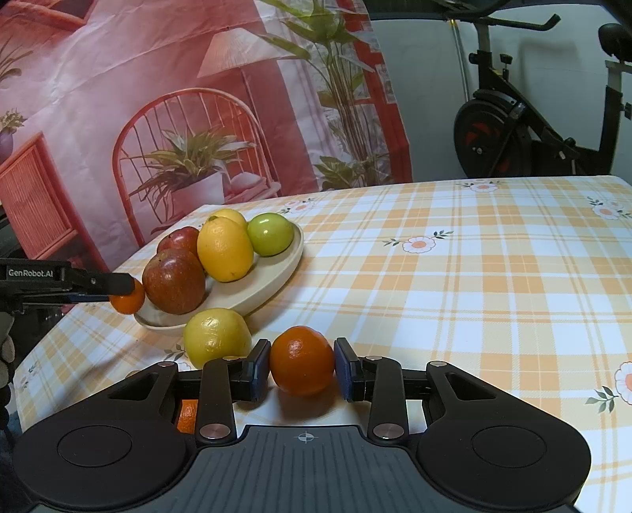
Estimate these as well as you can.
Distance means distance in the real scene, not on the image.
Between the spot at pixel column 453, row 325 and the spot at pixel column 389, row 330, the distance is 0.043 m.
The range from the camera to the spot at pixel column 180, row 173 is 0.675 m.
distance from the spot at pixel column 76, row 211 to the spot at pixel column 508, row 183 is roughly 0.894 m
